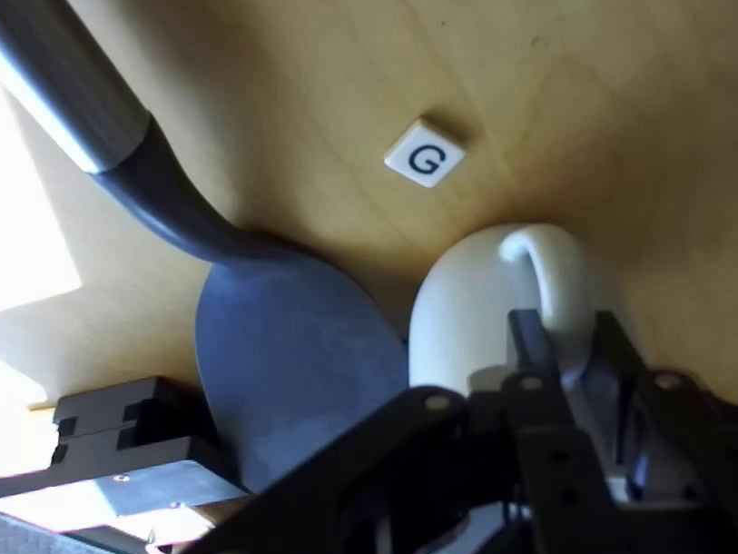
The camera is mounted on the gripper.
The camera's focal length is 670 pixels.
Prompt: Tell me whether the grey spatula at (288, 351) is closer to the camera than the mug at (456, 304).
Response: No.

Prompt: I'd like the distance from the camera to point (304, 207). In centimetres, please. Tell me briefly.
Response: The camera sees point (304, 207) at a depth of 22.0 centimetres.

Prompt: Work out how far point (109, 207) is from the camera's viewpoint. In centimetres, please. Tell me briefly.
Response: Point (109, 207) lies at roughly 22.5 centimetres from the camera.

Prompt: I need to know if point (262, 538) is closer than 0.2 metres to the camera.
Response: Yes.

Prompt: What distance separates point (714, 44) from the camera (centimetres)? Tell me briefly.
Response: Seen from the camera, point (714, 44) lies at a depth of 16.8 centimetres.

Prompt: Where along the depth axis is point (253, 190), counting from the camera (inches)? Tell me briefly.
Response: The camera is separated from point (253, 190) by 8.4 inches.

